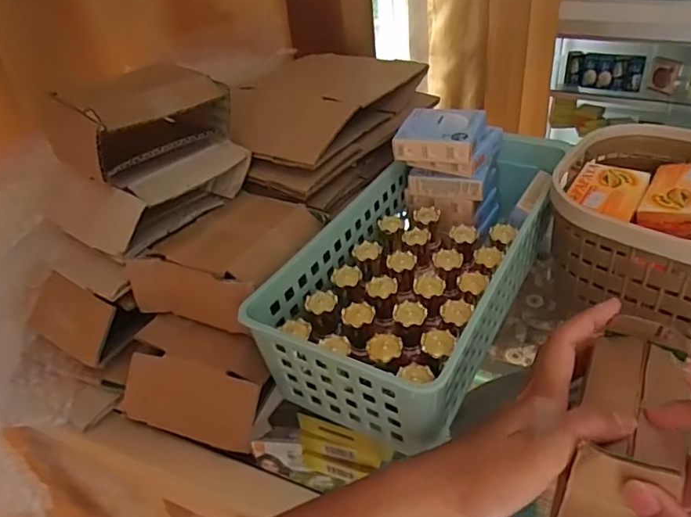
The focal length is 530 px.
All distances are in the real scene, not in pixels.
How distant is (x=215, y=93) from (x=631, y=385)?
0.344 metres

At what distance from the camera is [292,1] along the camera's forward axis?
25.84 inches

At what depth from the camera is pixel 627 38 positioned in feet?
5.040

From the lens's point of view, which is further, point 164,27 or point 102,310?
point 164,27

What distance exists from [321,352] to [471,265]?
13.2 cm

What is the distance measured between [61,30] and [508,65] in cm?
95.3

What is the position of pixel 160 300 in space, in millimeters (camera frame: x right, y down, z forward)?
(-129, 29, 384)

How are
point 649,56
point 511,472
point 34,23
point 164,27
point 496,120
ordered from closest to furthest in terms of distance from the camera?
point 511,472 → point 34,23 → point 164,27 → point 496,120 → point 649,56

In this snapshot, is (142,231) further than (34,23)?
No

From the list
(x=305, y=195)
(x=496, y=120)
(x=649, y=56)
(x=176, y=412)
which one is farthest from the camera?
(x=649, y=56)

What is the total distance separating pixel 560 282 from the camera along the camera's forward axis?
1.308 ft

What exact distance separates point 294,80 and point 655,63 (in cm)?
144.2

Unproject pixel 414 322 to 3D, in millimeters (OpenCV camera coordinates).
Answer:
(45, 41, 342)

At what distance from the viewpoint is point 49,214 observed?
42.2 cm

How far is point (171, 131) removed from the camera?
469 mm

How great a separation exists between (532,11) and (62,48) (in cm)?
104.9

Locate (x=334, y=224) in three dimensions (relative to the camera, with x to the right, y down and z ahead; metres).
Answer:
(-0.008, -0.026, 0.394)

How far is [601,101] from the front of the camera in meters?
1.640

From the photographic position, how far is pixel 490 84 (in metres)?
1.162

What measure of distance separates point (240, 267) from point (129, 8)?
0.397m

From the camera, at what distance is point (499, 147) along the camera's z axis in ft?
1.508

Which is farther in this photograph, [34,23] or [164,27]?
[164,27]

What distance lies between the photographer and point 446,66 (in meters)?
1.026
